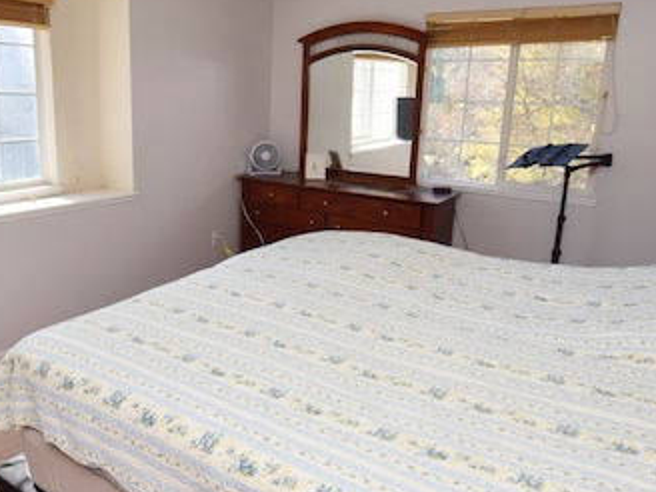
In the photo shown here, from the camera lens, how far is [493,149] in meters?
3.84

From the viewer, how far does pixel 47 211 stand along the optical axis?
296 centimetres

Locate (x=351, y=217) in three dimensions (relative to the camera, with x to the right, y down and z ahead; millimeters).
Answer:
(134, -200, 3795)

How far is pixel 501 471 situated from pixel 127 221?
2886 millimetres

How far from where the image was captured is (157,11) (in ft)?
10.9

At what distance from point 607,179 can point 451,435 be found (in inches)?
110

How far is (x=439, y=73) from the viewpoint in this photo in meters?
3.89

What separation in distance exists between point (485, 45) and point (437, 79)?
372 mm

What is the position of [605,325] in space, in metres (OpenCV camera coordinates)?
(0.84, 0.24, 1.87)

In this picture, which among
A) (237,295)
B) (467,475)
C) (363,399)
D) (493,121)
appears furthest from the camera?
(493,121)

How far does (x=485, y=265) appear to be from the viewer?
2.44m

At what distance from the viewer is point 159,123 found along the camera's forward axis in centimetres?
352

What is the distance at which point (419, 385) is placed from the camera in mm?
1480

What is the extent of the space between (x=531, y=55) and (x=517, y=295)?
208 centimetres

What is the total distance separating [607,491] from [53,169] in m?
3.22

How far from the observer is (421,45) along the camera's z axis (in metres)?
3.84

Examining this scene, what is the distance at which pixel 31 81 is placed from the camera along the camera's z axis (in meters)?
3.10

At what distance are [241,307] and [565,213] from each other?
2.46 m

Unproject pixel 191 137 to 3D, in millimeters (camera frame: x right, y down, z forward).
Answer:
(-962, -761, 3793)

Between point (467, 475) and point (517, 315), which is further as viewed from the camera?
point (517, 315)

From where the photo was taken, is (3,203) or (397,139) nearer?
(3,203)

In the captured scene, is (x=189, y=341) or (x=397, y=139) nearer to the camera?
(x=189, y=341)

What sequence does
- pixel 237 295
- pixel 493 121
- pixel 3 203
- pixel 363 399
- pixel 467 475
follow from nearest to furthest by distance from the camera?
pixel 467 475, pixel 363 399, pixel 237 295, pixel 3 203, pixel 493 121
